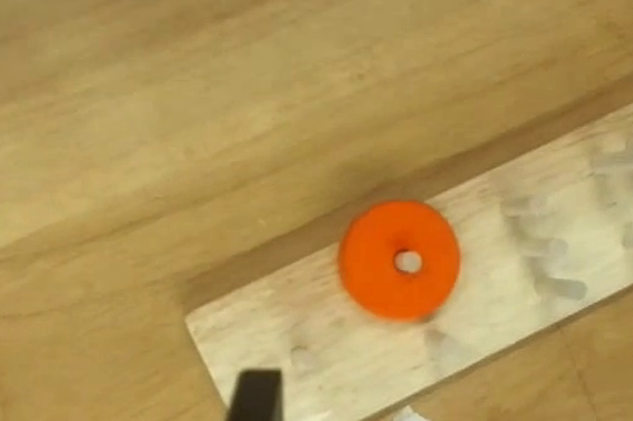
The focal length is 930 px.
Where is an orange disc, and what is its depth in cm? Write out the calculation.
Pixel: (373, 279)
Edge pixels: (336, 262), (461, 262)
Size in the image = 461 - 336 = 125 px
True size ≈ 3.9 cm
Distance from the camera = focal length × true size / size in the image = 930 × 3.9 / 125 = 29.0 cm
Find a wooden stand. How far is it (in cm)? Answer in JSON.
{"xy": [353, 382], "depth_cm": 29.1}
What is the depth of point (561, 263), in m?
0.300
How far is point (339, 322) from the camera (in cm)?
28.9
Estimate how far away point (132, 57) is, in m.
0.285
